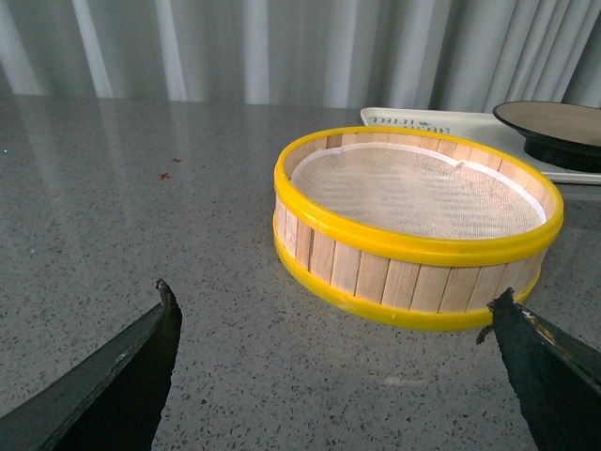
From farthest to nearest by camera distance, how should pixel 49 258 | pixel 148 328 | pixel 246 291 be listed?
pixel 49 258, pixel 246 291, pixel 148 328

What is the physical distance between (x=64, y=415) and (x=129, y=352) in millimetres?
16

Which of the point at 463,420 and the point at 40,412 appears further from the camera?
the point at 463,420

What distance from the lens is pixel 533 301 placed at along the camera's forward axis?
270 millimetres

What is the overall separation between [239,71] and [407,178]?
46.3cm

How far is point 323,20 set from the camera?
2.121ft

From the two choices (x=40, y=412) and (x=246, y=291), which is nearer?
(x=40, y=412)

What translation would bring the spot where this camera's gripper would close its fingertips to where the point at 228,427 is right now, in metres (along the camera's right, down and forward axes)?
(-0.043, 0.074, 0.078)

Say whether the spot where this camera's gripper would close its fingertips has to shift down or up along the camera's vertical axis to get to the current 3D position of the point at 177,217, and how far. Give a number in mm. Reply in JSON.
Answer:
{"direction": "up", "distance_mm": 34}

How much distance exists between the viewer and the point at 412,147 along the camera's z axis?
38.9cm

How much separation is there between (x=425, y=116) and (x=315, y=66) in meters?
0.223

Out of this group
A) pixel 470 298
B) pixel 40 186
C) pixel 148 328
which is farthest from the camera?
pixel 40 186

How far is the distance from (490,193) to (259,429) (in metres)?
0.283

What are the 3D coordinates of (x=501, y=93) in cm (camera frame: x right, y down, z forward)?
(37.5, -25.5, 69.1)

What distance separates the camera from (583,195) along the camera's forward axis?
43.1 cm

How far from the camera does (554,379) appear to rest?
0.256 ft

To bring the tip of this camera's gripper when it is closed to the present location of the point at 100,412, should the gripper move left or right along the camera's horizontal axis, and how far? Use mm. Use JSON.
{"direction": "left", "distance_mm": 44}

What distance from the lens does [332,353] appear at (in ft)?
0.725

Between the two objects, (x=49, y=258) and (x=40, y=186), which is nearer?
(x=49, y=258)

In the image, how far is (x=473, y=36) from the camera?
643mm

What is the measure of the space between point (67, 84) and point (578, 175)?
87.0 cm

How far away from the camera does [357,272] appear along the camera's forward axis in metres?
0.232

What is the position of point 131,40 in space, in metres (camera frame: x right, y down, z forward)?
(-0.306, -0.346, 0.676)

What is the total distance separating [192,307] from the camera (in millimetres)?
249

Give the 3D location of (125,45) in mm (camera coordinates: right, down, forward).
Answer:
(-318, -338, 676)

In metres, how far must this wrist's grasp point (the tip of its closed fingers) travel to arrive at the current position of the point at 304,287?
0.170

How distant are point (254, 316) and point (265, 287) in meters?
0.029
